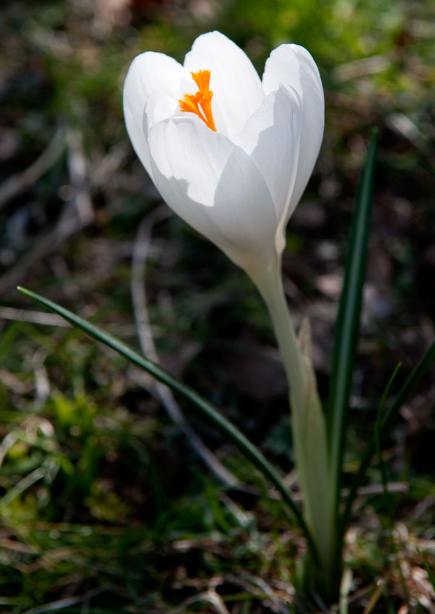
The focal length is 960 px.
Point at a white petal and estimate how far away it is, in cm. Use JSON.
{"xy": [311, 101], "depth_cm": 17.8}
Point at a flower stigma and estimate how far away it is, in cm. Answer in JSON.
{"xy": [200, 99], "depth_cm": 18.4}
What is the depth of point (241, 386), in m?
0.298
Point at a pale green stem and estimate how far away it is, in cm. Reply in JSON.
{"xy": [303, 418], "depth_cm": 20.1}
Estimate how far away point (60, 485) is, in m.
0.268
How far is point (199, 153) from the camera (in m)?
0.171
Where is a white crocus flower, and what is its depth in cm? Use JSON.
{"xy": [243, 193], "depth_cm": 17.3}
